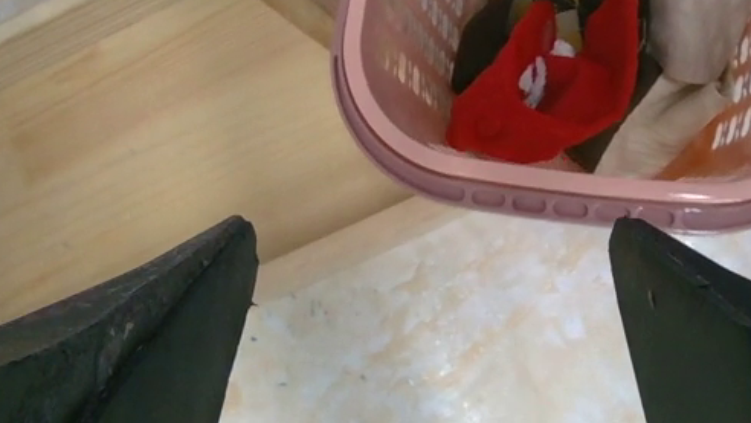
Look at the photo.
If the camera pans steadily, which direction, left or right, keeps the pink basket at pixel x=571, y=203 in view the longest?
Right.
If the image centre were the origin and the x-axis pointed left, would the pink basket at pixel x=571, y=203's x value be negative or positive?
Negative.
